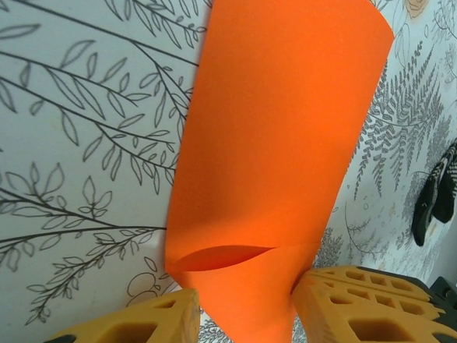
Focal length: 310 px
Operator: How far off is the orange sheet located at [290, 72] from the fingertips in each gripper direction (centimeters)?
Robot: It needs 1.2 centimeters to the right, 6.3 centimeters up and 4.0 centimeters forward.
